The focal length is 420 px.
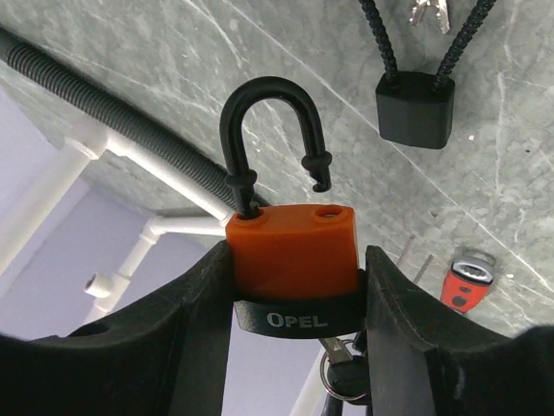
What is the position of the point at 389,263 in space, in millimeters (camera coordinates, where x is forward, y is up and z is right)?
(114, -15, 31)

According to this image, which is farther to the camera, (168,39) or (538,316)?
(538,316)

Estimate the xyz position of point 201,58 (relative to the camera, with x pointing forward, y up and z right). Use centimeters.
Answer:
(26.4, 9.3, -4.6)

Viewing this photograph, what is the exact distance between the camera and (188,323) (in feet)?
0.282

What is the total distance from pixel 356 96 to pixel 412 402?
0.183 m

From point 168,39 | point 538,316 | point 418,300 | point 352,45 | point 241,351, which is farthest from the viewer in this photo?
point 241,351

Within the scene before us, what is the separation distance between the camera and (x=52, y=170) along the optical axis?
0.393 metres

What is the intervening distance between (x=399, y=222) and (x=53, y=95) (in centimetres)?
39.7

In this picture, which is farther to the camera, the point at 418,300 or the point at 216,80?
the point at 216,80

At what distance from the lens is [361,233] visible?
0.395 m

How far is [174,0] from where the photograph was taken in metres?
0.228

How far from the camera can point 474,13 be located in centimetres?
13.6

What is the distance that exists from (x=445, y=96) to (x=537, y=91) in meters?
0.036

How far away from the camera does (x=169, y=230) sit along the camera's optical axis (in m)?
0.729

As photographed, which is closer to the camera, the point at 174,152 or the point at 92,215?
the point at 174,152

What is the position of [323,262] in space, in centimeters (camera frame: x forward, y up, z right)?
(13.0, -1.7, 1.5)

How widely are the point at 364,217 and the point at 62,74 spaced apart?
0.287m

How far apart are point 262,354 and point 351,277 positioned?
77.9cm

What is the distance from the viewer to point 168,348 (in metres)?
0.077

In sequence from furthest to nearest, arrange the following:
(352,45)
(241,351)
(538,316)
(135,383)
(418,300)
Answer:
(241,351)
(538,316)
(352,45)
(418,300)
(135,383)

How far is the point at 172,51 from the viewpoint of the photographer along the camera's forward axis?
274 millimetres

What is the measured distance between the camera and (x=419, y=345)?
5.9 cm

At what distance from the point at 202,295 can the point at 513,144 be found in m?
0.171
